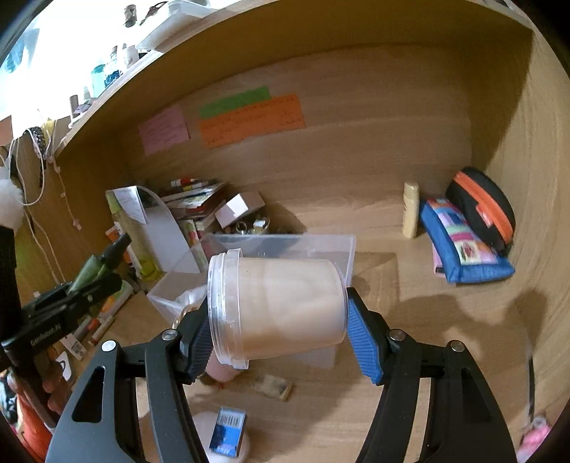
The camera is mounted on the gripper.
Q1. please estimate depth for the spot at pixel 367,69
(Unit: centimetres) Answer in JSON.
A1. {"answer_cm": 26.0}

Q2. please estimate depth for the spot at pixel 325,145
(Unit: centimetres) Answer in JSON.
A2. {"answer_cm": 35.6}

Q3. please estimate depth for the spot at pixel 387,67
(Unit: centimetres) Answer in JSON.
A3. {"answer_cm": 24.8}

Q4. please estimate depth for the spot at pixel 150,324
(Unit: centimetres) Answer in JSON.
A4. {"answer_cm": 31.5}

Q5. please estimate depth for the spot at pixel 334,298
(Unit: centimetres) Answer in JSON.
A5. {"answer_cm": 10.0}

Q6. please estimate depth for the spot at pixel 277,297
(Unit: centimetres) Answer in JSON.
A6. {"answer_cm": 9.5}

